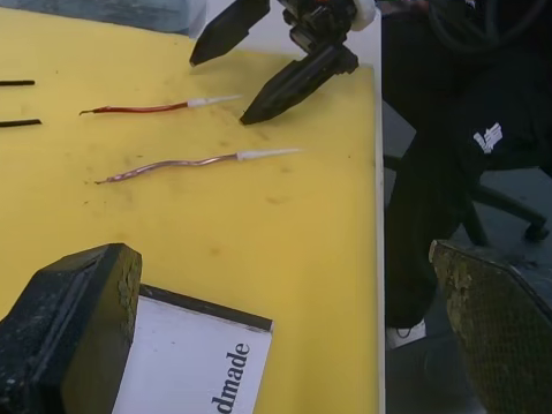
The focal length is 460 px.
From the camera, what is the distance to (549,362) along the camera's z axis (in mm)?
66

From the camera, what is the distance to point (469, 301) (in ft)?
0.288

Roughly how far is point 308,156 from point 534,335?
23.2cm

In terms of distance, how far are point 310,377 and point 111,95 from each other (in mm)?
243

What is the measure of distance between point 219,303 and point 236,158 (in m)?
0.111

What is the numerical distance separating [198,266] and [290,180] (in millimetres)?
88

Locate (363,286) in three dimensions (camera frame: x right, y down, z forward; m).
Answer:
(0.041, 0.038, 0.219)

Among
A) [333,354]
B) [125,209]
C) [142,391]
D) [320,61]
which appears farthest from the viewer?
[320,61]

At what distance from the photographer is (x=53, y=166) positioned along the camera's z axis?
251 mm

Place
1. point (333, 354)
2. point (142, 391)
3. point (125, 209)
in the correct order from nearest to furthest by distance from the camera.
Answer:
point (142, 391), point (333, 354), point (125, 209)

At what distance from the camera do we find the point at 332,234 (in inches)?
9.58

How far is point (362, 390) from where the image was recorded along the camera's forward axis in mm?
178

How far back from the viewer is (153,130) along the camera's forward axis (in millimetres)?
292

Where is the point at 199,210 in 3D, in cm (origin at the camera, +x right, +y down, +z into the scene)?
(-4.1, 0.2, 24.2)

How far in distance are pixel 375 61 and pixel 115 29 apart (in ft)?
0.859

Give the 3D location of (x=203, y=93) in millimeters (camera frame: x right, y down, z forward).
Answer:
(-54, -84, 337)

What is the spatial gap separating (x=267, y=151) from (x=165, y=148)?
0.064m

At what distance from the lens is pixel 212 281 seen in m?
0.206

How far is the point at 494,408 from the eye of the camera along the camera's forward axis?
78 mm

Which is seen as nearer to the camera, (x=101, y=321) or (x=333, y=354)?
(x=101, y=321)

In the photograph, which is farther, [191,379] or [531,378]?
[191,379]

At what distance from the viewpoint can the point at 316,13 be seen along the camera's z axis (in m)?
0.306

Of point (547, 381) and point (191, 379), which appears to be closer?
point (547, 381)
